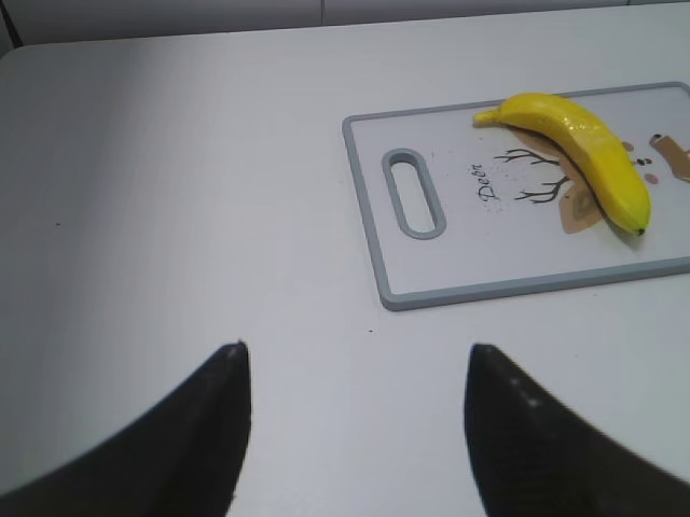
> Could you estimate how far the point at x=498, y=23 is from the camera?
Looks like 679 millimetres.
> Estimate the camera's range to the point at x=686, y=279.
The point at x=686, y=279 sits about 420 millimetres away.
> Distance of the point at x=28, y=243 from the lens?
458 millimetres from the camera.
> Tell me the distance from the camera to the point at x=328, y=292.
Depth: 419 millimetres.
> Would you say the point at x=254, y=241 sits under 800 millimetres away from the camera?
Yes
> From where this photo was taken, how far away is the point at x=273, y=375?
Roughly 374 millimetres.
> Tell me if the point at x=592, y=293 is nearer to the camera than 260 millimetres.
No
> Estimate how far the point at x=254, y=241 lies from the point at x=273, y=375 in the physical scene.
Somewhere around 127 millimetres.
